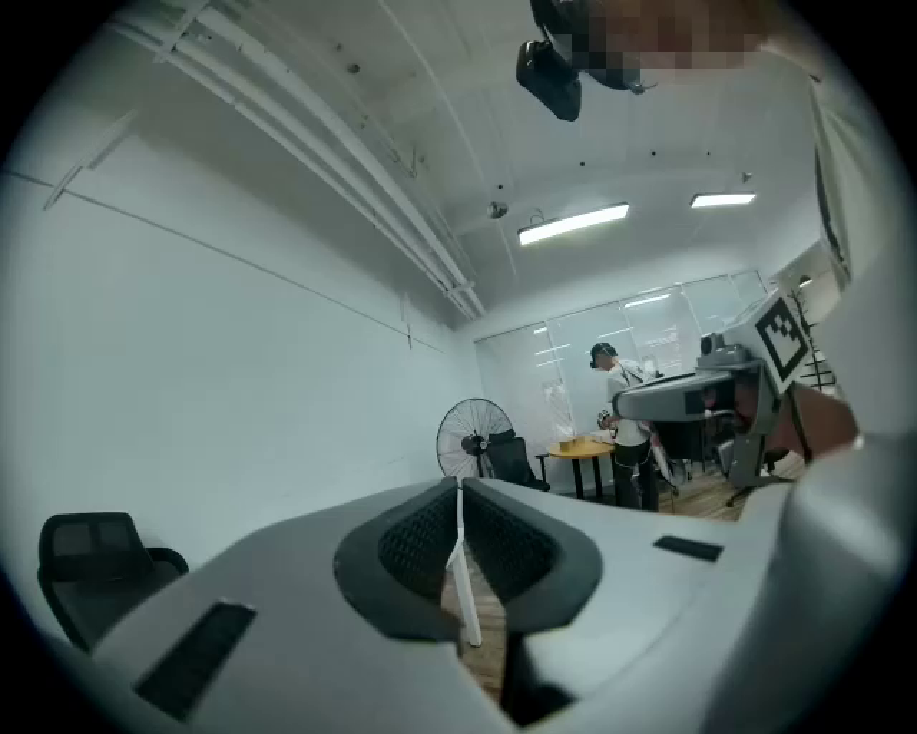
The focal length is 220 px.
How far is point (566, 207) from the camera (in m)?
2.245
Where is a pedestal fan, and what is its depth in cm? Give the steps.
Position in the image: (466, 429)
Edge pixels: (441, 422), (487, 449)
Span in the image = √((487 − 441)² + (449 − 422)²) = 53 px
True span ≈ 44.5 cm
Distance = focal length × true span / span in the image = 220 × 44.5 / 53 = 184.7 cm
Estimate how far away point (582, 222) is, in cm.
170.8
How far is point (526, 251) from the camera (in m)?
2.995
